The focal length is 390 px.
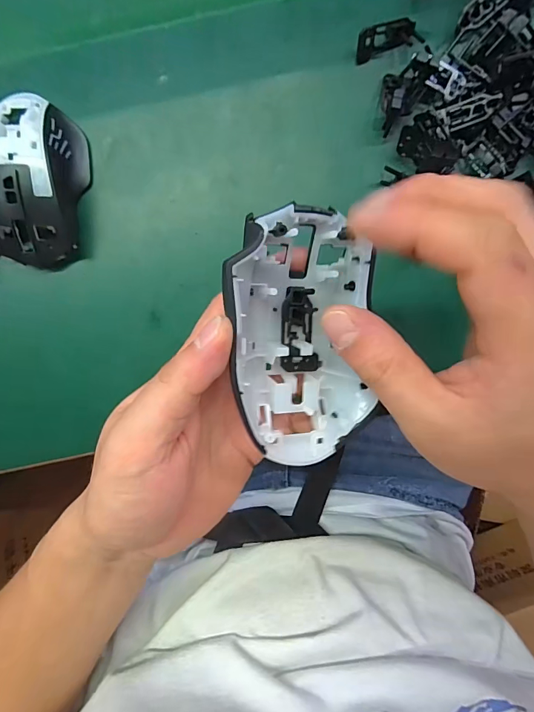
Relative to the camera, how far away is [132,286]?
12.20 inches

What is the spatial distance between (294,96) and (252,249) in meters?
0.192

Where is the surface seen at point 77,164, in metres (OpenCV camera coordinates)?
(-0.137, -0.138, 0.286)

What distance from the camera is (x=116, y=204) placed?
0.296 metres

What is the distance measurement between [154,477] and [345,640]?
7.31 inches

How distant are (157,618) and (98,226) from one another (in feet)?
1.011

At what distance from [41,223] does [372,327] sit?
0.810 feet

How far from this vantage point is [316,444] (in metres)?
0.196

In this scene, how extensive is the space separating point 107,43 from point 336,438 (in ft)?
1.045

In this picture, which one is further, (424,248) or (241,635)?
(241,635)

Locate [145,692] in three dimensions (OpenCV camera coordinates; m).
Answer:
(-0.071, 0.195, 0.228)

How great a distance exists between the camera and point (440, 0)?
0.275m

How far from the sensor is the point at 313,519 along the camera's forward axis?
13.30 inches

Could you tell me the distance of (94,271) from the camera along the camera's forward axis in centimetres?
31.0

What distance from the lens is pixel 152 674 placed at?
243 millimetres

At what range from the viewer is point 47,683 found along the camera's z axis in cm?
23.0

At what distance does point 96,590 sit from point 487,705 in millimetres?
219

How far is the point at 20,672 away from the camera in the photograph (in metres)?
0.223

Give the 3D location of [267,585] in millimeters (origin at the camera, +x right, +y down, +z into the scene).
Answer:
(1, 166, 285)

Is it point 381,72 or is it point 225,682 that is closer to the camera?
point 225,682

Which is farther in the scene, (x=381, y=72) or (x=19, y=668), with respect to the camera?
(x=381, y=72)

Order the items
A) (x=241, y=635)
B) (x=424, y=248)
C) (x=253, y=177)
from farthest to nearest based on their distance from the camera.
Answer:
1. (x=253, y=177)
2. (x=241, y=635)
3. (x=424, y=248)

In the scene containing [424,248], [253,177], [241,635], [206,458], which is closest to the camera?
[424,248]
